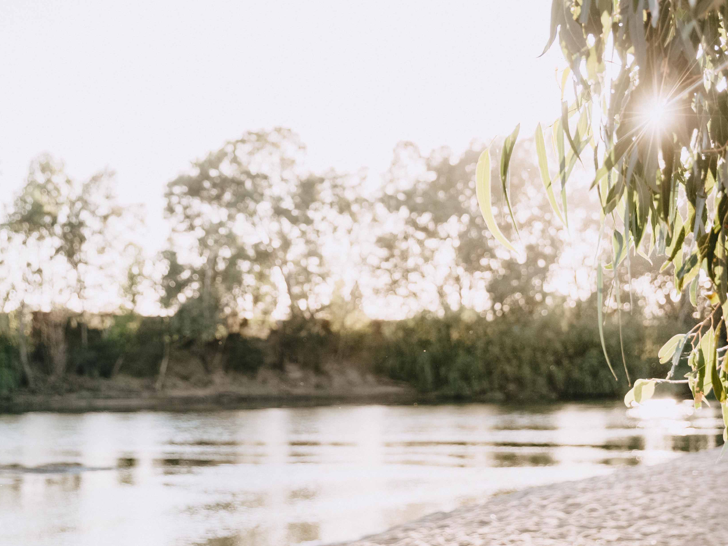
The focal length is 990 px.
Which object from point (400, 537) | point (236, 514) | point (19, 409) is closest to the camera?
point (400, 537)

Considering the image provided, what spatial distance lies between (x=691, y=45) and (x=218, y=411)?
28.8 metres

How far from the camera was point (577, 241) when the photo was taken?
38.7 meters

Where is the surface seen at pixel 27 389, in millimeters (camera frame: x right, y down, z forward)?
(-12181, 4239, 35889)

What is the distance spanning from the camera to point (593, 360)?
36955 mm

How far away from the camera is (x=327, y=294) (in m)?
40.7

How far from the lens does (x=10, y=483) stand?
13.4 m

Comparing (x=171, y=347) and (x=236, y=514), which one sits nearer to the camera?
(x=236, y=514)

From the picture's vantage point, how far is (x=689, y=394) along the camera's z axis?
35764 millimetres

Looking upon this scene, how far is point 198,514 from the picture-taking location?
10.6 meters

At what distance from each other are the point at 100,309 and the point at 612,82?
37.2 meters

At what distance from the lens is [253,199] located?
38704 mm

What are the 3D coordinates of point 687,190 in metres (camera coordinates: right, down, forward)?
(0.83, -0.21, 2.53)

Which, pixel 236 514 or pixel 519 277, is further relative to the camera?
pixel 519 277

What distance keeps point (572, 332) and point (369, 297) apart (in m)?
8.69

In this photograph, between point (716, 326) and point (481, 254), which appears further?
point (481, 254)

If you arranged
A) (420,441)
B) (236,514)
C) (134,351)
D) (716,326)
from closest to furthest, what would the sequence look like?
1. (716,326)
2. (236,514)
3. (420,441)
4. (134,351)

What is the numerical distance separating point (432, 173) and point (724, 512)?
34.6m

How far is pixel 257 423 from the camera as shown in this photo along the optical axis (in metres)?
25.2

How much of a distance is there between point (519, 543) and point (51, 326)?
32914 mm

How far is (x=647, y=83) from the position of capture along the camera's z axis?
2466mm

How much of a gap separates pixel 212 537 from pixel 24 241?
30088 mm

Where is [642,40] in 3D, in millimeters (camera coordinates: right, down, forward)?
(629, -525, 2241)
